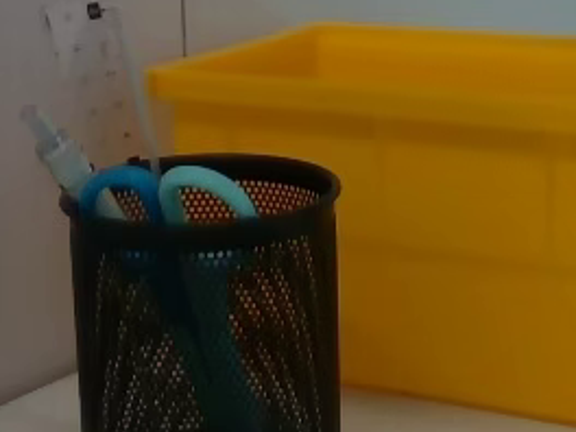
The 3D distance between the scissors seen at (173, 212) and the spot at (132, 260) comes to 0.7 inches.
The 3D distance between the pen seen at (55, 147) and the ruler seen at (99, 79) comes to 5.8 inches.
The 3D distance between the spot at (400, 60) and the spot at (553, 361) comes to 7.1 inches.
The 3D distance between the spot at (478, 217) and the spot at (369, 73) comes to 6.2 inches.
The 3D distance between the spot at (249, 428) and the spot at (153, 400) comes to 1.1 inches.
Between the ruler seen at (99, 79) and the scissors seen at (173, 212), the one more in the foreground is the scissors.
